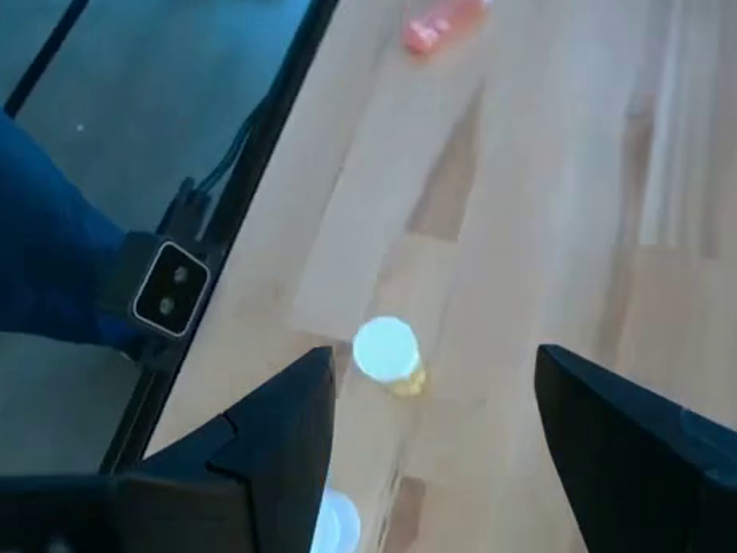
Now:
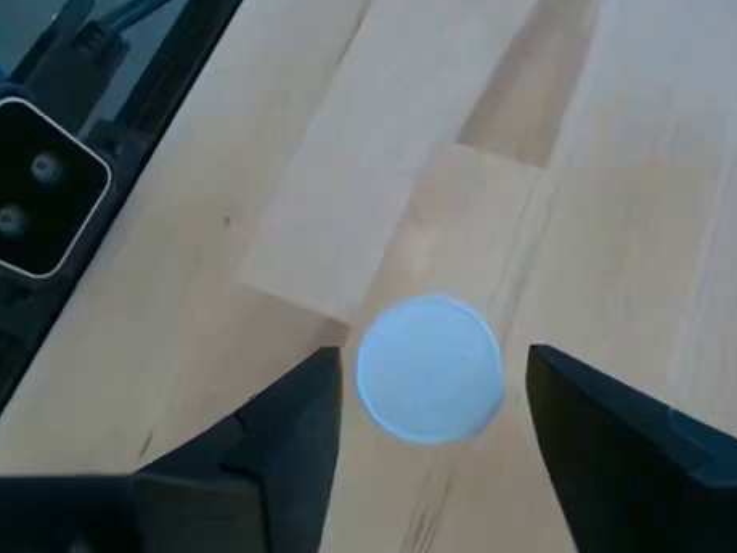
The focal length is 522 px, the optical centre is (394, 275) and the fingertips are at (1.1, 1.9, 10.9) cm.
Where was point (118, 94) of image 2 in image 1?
[204, 225]
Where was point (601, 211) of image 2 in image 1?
[488, 264]
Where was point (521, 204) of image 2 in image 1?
[444, 264]
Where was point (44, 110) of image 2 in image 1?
[180, 245]
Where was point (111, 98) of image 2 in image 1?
[202, 229]
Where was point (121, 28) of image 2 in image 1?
[207, 189]
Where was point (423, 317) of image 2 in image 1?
[386, 324]
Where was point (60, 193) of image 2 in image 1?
[186, 287]
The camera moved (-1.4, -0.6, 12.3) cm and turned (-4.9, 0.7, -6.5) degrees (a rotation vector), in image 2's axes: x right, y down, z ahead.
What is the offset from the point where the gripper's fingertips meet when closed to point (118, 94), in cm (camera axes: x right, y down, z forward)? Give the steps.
In image 1: (204, 225)
Lens distortion: small
Corrected for the turn = (204, 225) rotated by (4.9, -0.7, 6.5) degrees = (204, 157)
Parallax in x = 204 − 118 = 86 px
Pixels from centre = 204 − 394 = -190 px
Depth = (focal length × move right − pixels from centre × move ahead) / parallax = (522 × (-1.4) − (-190) × 12.3) / 86 = (-730.8 − (-2337)) / 86 = 1606.2 / 86 = 18.7 cm
Right of the camera ≈ -10.0 cm
Down from the camera ≈ -6.6 cm
Offset = (right, down, depth) − fingertips = (-10.0, -6.6, 18.7) − (1.1, 1.9, 10.9) = (-11.1, -8.5, 7.8) cm
Would closing now pinch that exact spot? no
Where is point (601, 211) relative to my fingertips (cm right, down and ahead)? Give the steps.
In image 1: (488, 264)
Lens distortion: small
Corrected for the turn = (488, 264) rotated by (4.9, -0.7, 6.5) degrees = (485, 230)
Parallax in x = 485 − 601 = -116 px
Pixels from centre = 485 − 394 = 91 px
Depth = (focal length × move right − pixels from centre × move ahead) / parallax = (522 × (-1.4) − 91 × 12.3) / (-116) = (-730.8 − 1119.3) / (-116) = -1850.1 / (-116) = 15.9 cm
Right of the camera = (x − centre x) × depth / focal length = (601 − 394) × 15.9 / 522 = 6.3 cm
Down from the camera = (y − centre y) × depth / focal length = (211 − 275) × 15.9 / 522 = -1.9 cm
Offset = (right, down, depth) − fingertips = (6.3, -1.9, 15.9) − (1.1, 1.9, 10.9) = (5.2, -3.8, 5.0) cm
Would closing now pinch that exact spot? no
